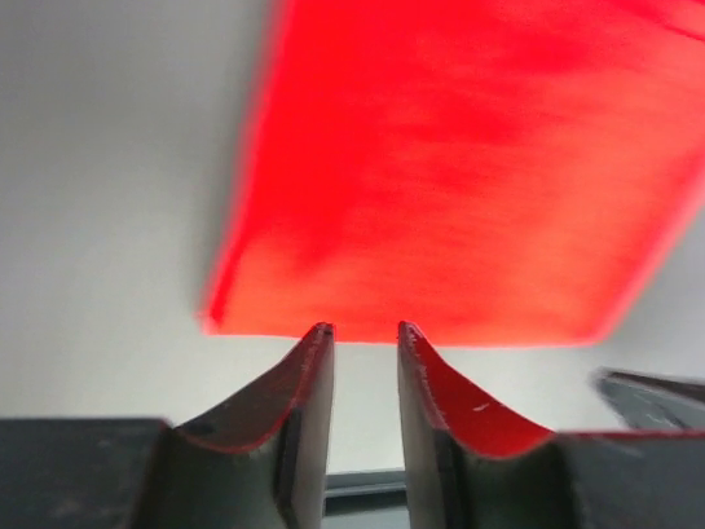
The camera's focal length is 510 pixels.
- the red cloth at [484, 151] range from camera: 21.6 cm.
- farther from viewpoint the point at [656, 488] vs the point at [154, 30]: The point at [154, 30].
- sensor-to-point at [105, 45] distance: 16.0 cm.
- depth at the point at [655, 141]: 24.7 cm.
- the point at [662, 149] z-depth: 25.1 cm.
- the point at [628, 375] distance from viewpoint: 30.6 cm.
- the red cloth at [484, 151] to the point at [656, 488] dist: 19.9 cm.
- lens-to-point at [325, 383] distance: 12.5 cm.
